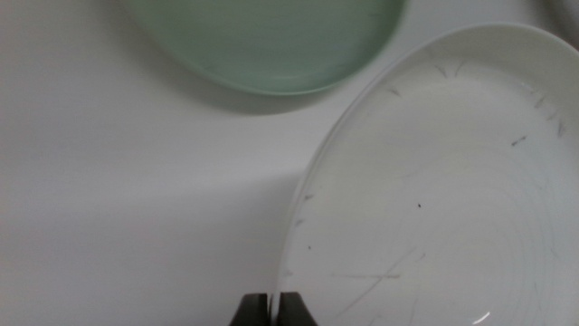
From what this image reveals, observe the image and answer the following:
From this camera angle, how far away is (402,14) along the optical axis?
27.3 cm

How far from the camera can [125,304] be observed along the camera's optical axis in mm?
221

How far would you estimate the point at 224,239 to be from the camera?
0.233m

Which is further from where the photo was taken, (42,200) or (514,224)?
(42,200)

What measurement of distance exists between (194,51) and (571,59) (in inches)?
7.30

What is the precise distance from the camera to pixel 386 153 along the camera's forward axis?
0.462 feet

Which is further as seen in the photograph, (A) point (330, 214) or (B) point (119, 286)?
(B) point (119, 286)

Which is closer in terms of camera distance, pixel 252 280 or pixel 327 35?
pixel 252 280

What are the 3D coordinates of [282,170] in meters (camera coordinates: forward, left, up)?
(0.242, 0.004, -0.004)

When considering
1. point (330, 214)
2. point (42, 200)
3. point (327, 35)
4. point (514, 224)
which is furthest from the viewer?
point (327, 35)

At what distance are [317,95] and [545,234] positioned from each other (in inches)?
5.55

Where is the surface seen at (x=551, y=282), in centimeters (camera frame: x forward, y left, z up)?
(17.4, -11.1, -5.1)

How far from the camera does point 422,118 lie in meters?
0.146

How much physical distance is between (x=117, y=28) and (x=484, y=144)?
0.200 meters

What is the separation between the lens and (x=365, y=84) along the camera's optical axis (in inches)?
10.33

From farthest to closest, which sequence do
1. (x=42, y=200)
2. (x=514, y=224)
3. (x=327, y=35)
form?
1. (x=327, y=35)
2. (x=42, y=200)
3. (x=514, y=224)

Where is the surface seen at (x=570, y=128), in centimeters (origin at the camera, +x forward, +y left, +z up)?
(17.1, -11.7, 1.5)

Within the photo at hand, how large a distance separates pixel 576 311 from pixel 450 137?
108 millimetres

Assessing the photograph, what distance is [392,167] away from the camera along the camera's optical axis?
0.142 m

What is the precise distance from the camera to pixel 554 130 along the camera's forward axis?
16.9cm

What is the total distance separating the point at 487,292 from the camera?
0.159 metres

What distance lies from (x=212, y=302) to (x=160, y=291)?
0.094 feet

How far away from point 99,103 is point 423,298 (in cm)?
19.1
